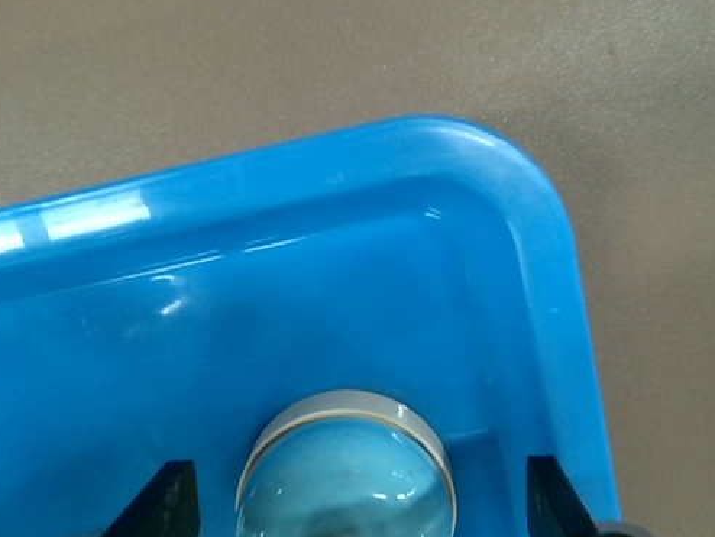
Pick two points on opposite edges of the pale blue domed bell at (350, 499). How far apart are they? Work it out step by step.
Real size ≈ 6.0 cm
Edge pixels: (236, 499), (456, 499)
Apparent size = 456 - 236 = 220 px
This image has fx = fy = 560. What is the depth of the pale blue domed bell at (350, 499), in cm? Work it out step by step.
Distance = focal length · real size / apparent size = 560 · 6.0 / 220 = 15.3 cm
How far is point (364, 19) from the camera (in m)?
0.15
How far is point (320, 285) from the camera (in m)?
0.16
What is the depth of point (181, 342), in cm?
16.4
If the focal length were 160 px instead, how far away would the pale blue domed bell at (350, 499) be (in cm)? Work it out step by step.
Distance = focal length · real size / apparent size = 160 · 6.0 / 220 = 4.4 cm
